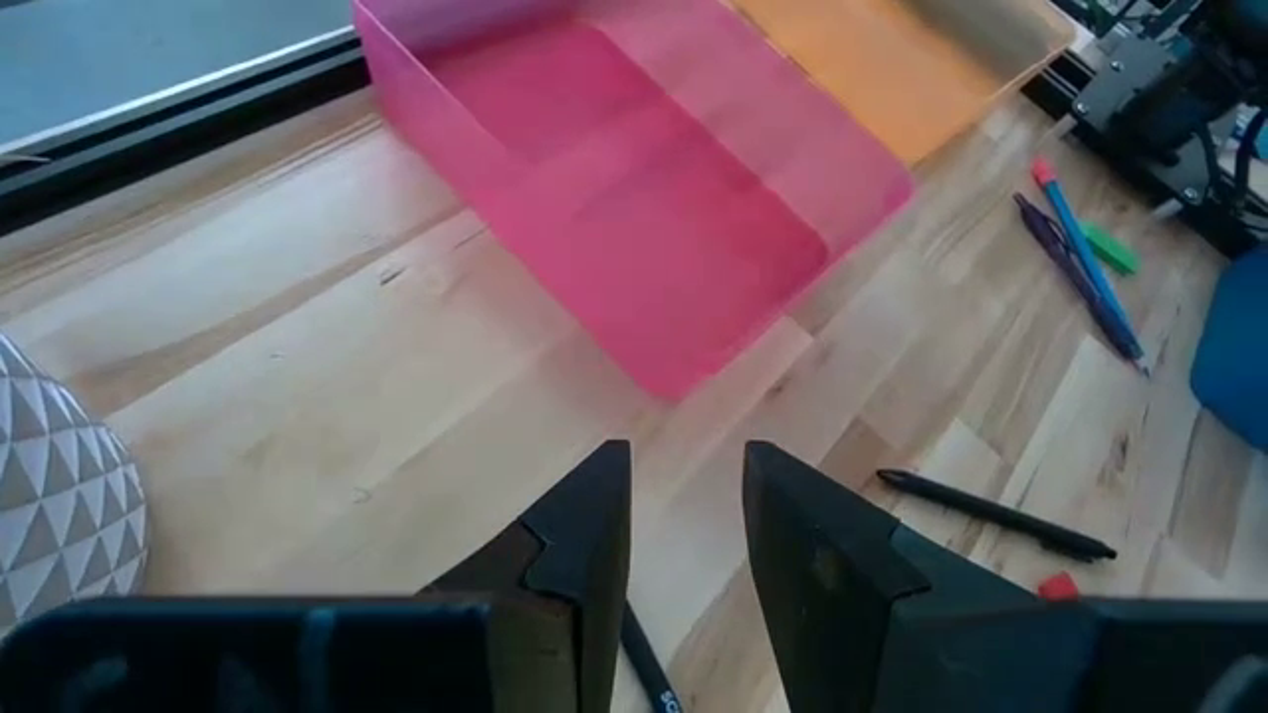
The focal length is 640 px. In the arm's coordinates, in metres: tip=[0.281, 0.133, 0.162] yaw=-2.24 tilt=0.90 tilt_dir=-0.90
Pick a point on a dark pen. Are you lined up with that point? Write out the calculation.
Dark pen: pixel (991, 517)
Spot straight below the gripper: (546, 618)
Error right in the image ≈ 0.232 m
Error up in the image ≈ 0.057 m
Image right, in the arm's axes = (cos(yaw), sin(yaw)) = (cos(-2.24), sin(-2.24)) = (-0.620, -0.784)
Image up, in the arm's axes = (-sin(yaw), cos(yaw)) = (0.784, -0.620)
Move = error right × image right + error up × image up = 0.232 × (-0.620, -0.784) + 0.057 × (0.784, -0.620) = (-0.099, -0.217) m
Goal = tip + move = (0.281, 0.133) + (-0.099, -0.217) = (0.182, -0.084) m
Distance to move = √((-0.099)² + (-0.217)²) = 0.239 m
Lined up (within 0.02 m)? 0.239 ≥ 0.02, so no
